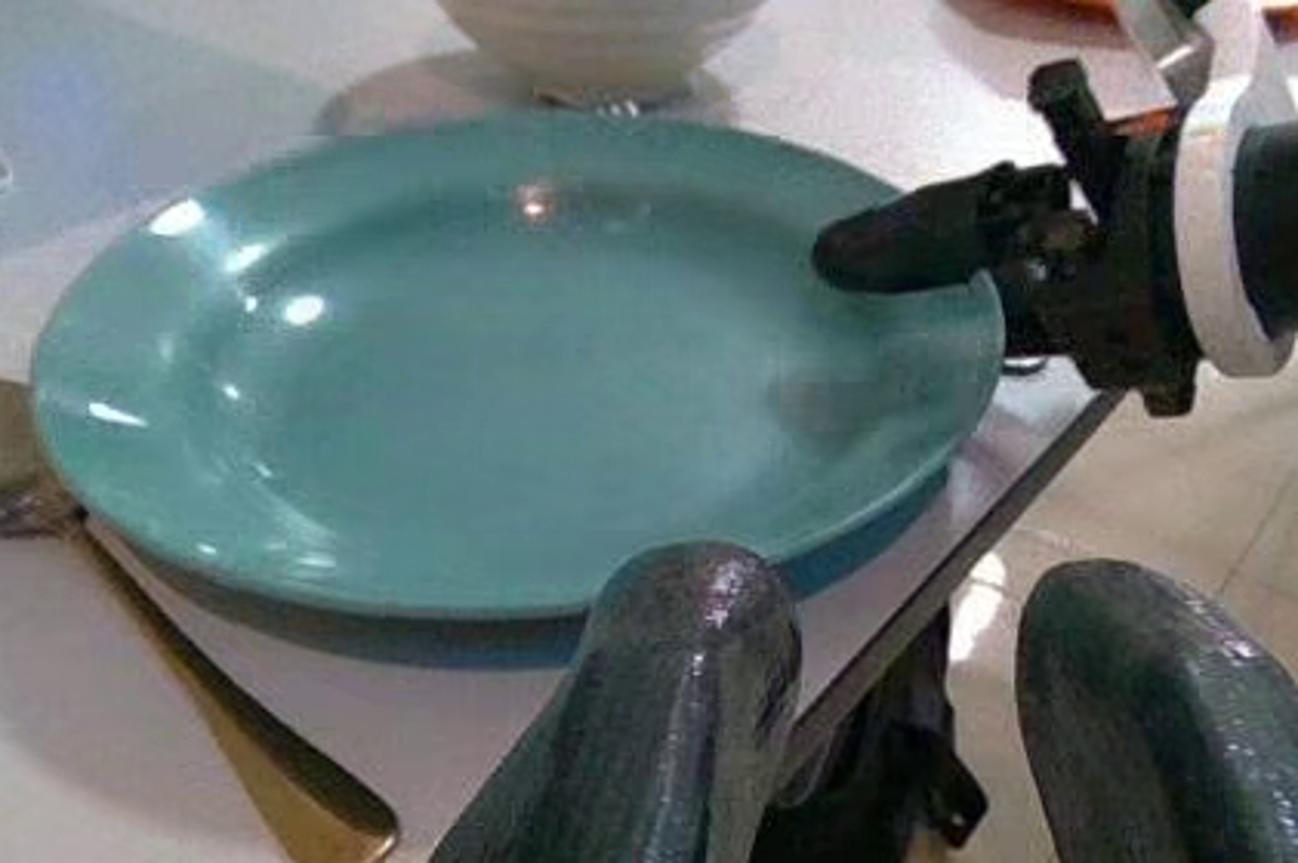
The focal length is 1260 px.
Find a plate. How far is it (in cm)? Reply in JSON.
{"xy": [427, 374], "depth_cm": 31.9}
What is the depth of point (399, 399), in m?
0.31
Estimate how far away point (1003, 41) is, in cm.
53.5
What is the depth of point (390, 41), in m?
0.48
